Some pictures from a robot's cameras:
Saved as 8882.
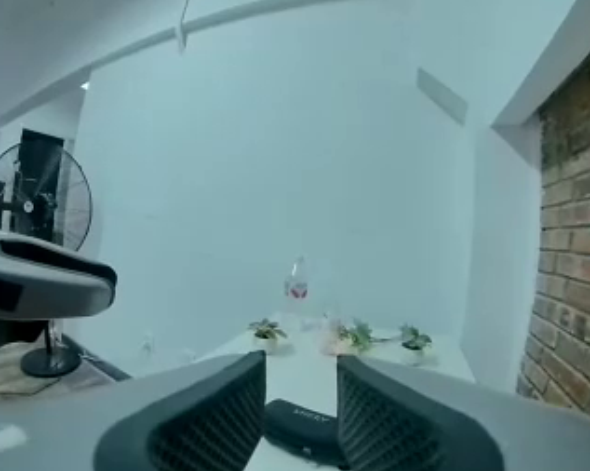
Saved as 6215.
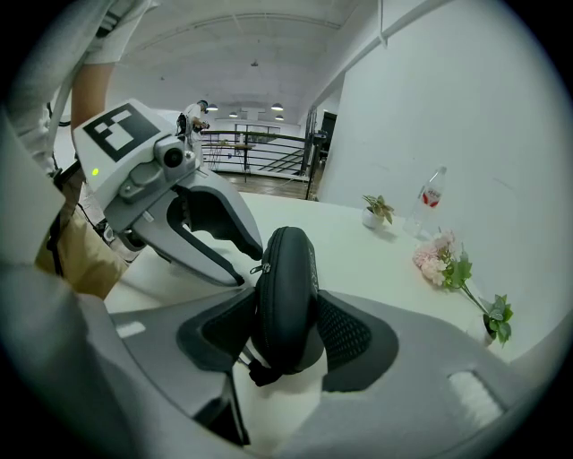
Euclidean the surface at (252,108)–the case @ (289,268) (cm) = 497.4
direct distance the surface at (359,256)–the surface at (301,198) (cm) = 217.9
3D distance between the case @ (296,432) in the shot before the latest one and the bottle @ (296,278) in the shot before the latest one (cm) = 48.3
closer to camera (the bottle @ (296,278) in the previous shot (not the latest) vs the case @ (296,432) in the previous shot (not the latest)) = case
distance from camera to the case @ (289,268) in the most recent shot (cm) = 11.1
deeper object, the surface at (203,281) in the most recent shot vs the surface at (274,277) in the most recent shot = surface at (203,281) in the most recent shot
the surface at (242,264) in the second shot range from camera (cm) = 18.7
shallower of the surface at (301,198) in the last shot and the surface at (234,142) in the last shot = surface at (301,198) in the last shot
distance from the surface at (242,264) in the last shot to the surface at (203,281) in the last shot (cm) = 5.8
